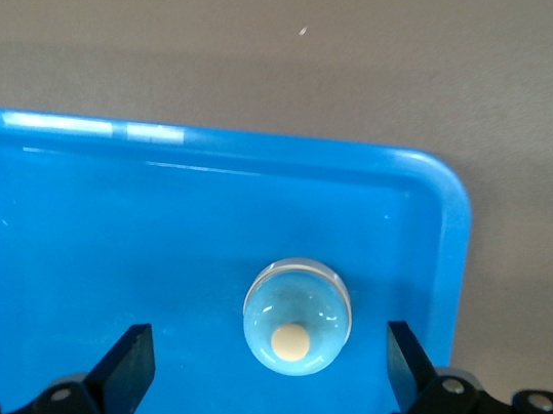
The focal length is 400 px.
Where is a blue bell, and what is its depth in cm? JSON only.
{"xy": [297, 318], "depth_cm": 20.7}
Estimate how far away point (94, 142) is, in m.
0.218
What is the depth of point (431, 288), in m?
0.208
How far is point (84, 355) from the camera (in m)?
0.267
